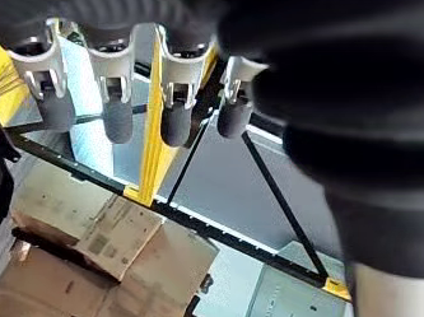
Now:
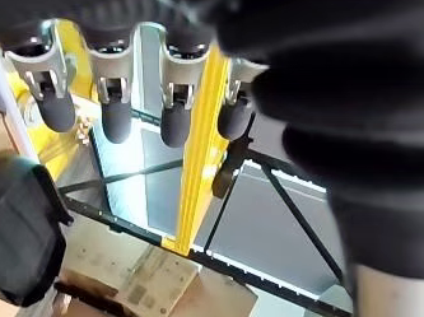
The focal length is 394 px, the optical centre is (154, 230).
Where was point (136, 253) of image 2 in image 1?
[99, 203]
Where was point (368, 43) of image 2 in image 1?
on the gripper
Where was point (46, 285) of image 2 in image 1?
out of view
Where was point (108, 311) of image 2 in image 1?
[69, 259]
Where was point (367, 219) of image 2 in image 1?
on the gripper
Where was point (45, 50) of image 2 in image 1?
on the gripper
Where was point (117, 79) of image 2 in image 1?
on the gripper
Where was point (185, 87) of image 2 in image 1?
on the gripper
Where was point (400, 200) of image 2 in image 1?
on the gripper
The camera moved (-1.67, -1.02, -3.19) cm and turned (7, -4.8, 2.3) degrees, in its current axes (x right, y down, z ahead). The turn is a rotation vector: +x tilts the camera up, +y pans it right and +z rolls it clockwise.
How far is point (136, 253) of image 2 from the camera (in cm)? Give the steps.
Same point in image 1: (99, 203)
Lens distortion: small
Without the rotation = (99, 203) rotated by (-7, 4.8, -2.3) degrees = (132, 253)
Shift in x = 132 - 136 = -4 px, too small to triangulate
Depth ≈ 183.3 cm
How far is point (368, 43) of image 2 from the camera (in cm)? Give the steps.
Same point in image 1: it moves with the camera, so can't triangulate
Depth ≈ 6.2 cm
